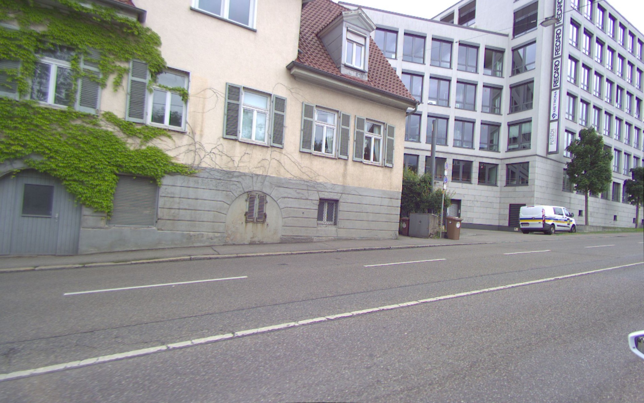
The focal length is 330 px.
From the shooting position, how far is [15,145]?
326 inches

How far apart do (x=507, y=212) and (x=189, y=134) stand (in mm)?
28971

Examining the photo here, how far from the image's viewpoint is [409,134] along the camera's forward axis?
3029 centimetres

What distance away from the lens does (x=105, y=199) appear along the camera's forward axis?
9.29 m

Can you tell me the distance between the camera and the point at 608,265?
8.45 metres

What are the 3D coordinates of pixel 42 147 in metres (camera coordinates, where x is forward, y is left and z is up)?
(8.53, 7.30, 1.39)

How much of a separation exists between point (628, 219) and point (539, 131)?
21.8m

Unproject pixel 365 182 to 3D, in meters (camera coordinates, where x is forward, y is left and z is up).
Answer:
(14.00, -1.73, 0.89)

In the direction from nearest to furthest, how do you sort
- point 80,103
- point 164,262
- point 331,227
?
point 164,262 < point 80,103 < point 331,227

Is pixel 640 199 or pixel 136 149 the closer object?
pixel 136 149

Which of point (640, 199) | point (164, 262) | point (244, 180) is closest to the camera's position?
point (164, 262)

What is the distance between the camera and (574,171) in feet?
95.7

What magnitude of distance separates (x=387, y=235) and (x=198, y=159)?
853 cm

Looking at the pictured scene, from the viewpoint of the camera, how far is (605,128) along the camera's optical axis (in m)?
36.3

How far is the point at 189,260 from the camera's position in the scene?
8.65 meters

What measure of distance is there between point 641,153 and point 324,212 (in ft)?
161

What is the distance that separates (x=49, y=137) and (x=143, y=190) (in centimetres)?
253

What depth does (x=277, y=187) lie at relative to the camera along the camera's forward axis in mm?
11976

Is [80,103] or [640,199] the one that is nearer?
[80,103]

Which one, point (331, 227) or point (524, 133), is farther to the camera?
point (524, 133)

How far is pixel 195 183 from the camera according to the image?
415 inches

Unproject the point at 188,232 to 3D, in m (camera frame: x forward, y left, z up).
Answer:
(10.48, 4.31, -0.87)

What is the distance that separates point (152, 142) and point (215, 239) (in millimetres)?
3437
